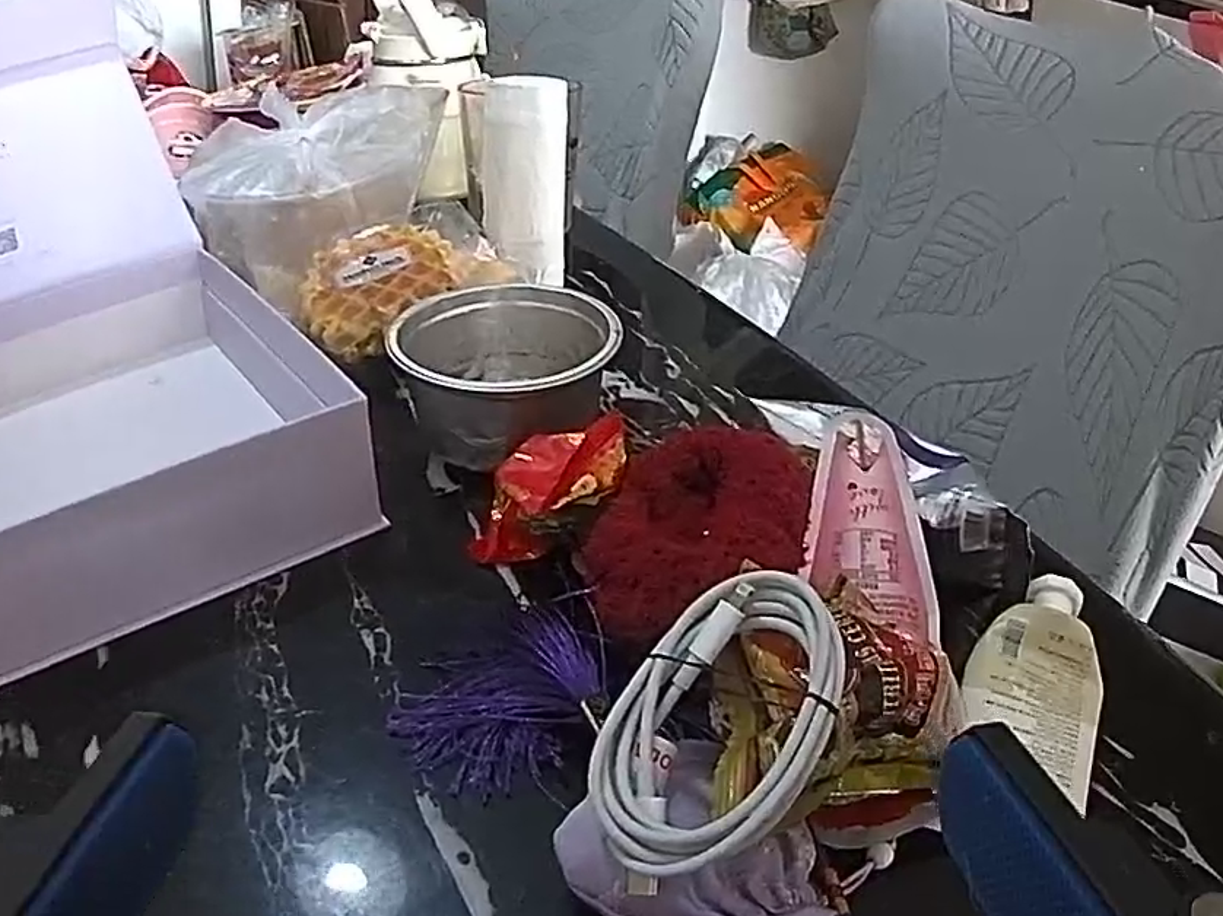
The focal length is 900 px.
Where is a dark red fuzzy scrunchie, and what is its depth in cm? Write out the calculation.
Location: (712, 505)
Opposite edges: (586, 578), (808, 466)
Size in the image = √((808 - 586)² + (578 - 466)²) = 249 px
Actual size ≈ 8.3 cm
Depth = focal length · actual size / size in the image = 900 · 8.3 / 249 = 30.0 cm
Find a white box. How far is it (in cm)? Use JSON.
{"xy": [72, 439], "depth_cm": 39.4}
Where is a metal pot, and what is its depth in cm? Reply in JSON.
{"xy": [470, 340], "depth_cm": 40.8}
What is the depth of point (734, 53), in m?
2.05
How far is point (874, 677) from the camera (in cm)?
20.7
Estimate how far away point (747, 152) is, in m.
2.14
